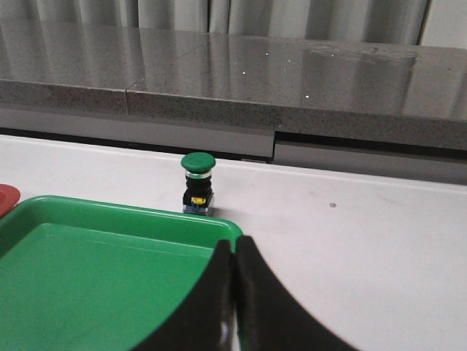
Question: Left or right of the claw is the green button at (x=198, y=162)?
Answer: left

Question: With respect to the gripper, is the green tray at (x=95, y=273) located on the left or on the right?
Answer: left

Question: Measured only along the gripper's pointing direction, how far away from the fingertips is the green button at (x=198, y=162) in inches?
Answer: 10.6

Question: In the picture from the camera on the wrist, what's the up/down difference between the green tray at (x=95, y=273) and the gripper's direction line in inches?
Answer: down 5.7

